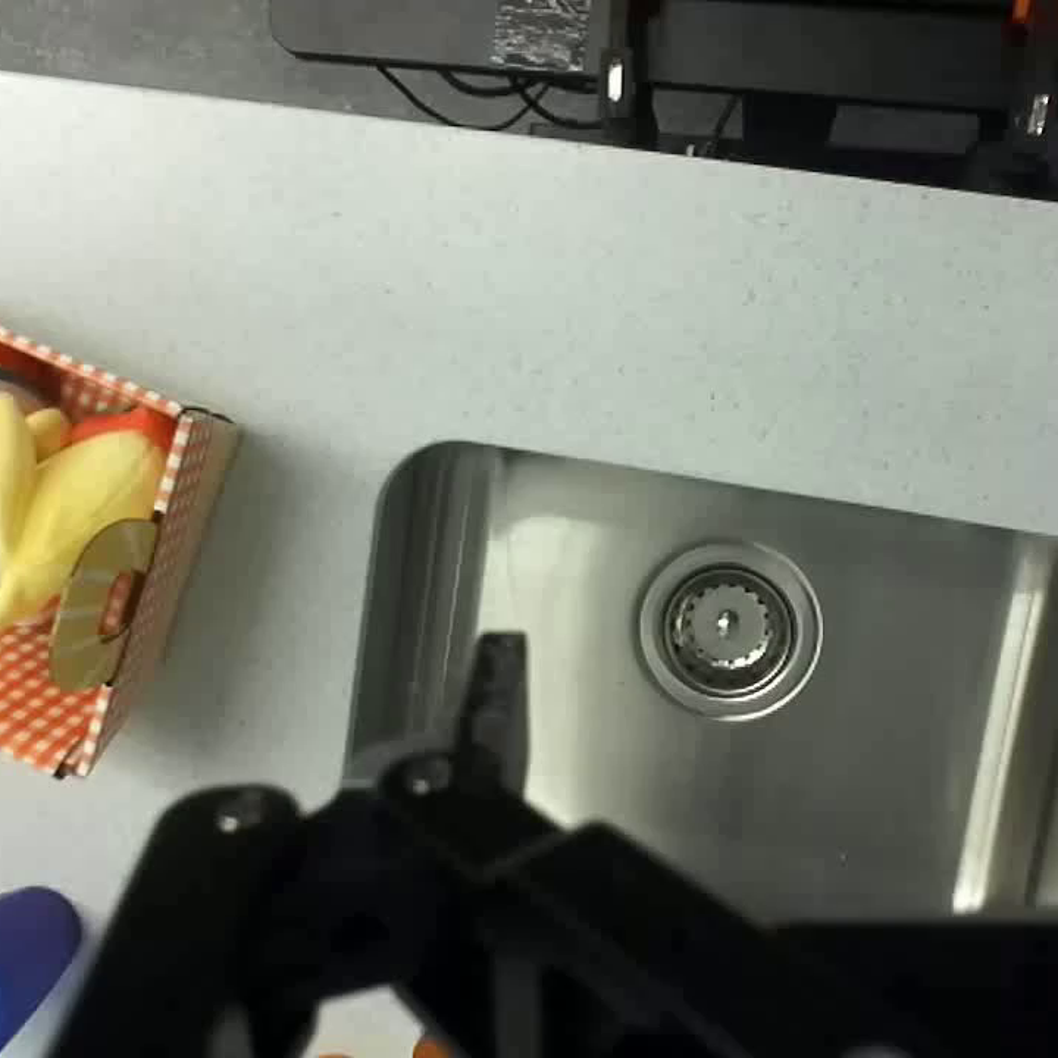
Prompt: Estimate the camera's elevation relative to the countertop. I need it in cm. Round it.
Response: 54cm

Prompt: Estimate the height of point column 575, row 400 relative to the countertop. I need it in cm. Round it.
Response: 0cm

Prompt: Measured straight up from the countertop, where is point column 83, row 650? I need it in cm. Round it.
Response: 12cm

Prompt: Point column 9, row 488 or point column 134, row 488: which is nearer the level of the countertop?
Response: point column 134, row 488

